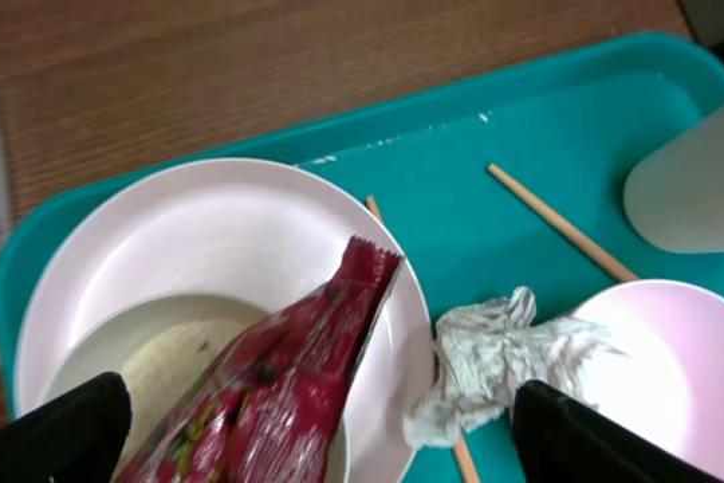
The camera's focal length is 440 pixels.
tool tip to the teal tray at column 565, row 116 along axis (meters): 0.190
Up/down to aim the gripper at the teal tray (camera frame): up
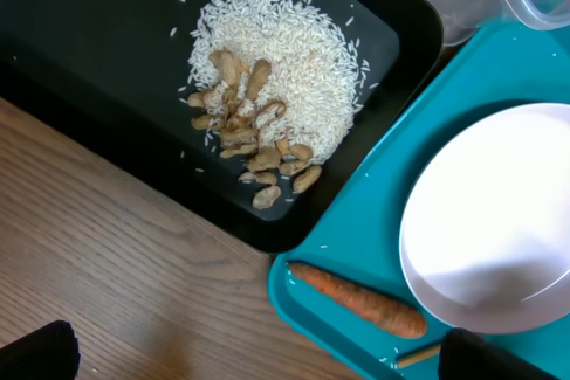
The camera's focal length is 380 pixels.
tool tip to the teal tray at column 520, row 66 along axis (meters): 0.220
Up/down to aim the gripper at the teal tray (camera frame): up
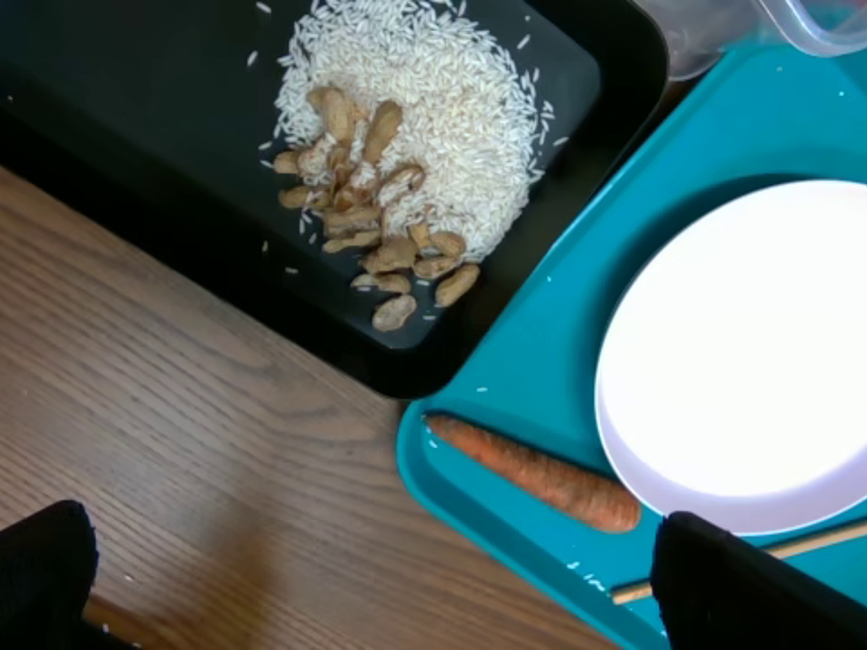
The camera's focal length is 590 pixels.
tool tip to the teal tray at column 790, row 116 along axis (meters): 0.218
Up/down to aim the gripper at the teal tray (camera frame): up
